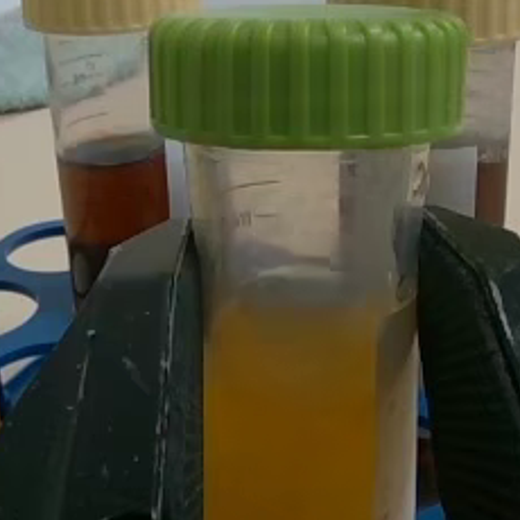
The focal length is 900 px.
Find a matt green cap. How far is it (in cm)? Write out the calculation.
Location: (308, 73)
Edge pixels: (152, 76), (462, 76)
Apparent size = 462 - 152 = 310 px
Real size: about 3.0 cm
Distance = focal length * real size / apparent size = 900 * 3.0 / 310 = 8.7 cm
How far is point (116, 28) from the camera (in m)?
0.161
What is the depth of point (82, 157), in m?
0.171
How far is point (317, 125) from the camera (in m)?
0.081
